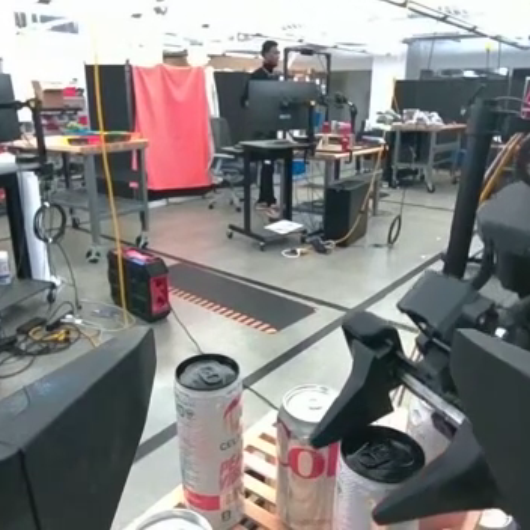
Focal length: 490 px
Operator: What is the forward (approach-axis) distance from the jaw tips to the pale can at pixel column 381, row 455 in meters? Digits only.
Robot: 0.163
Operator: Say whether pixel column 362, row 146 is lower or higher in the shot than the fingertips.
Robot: higher
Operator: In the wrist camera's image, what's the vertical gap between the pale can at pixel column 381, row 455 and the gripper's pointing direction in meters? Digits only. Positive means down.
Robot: 0.174
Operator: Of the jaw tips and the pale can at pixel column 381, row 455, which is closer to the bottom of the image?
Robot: the pale can at pixel column 381, row 455
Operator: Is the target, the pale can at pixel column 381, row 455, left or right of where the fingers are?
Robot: right
